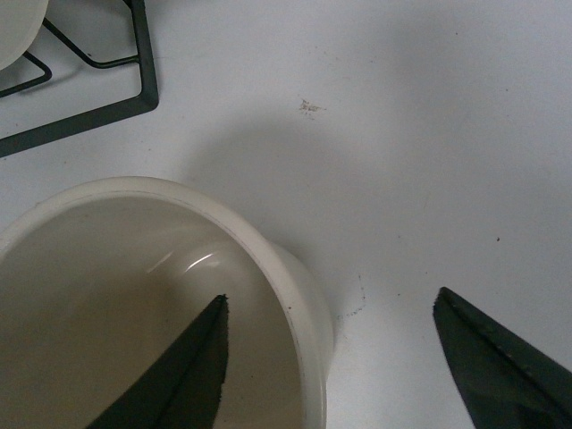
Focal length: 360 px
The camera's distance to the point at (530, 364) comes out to 68 millimetres.
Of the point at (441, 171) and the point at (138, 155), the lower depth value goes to the point at (441, 171).
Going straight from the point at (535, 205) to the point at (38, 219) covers 177 millimetres.
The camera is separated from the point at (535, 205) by 148 millimetres.
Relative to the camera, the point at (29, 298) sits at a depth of 103 millimetres.
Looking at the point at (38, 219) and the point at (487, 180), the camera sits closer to the point at (38, 219).
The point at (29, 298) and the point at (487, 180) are 174 millimetres apart.
